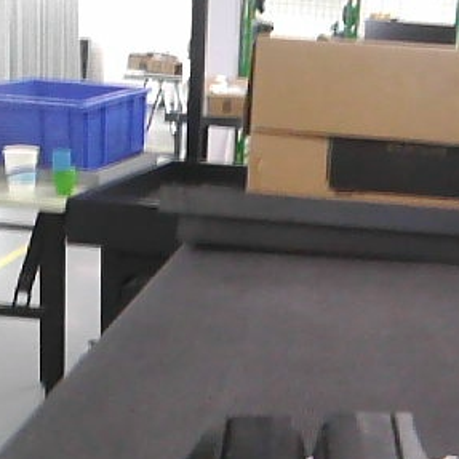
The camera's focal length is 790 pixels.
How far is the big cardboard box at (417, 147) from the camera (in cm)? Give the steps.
True size ≈ 21.6 cm
Edge pixels: (414, 204), (425, 46)
Size in the image = sqrt((425 - 414)^2 + (204 - 46)^2) = 158 px
Depth = focal length * true size / size in the image = 790 * 21.6 / 158 = 108.0 cm
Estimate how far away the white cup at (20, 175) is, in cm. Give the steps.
True size ≈ 9.9 cm
Edge pixels: (20, 144), (20, 192)
Size in the image = 192 - 144 = 48 px
Depth = focal length * true size / size in the image = 790 * 9.9 / 48 = 162.9 cm
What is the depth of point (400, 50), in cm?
108.2
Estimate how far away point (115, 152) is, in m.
1.889
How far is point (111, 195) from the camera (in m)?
1.683
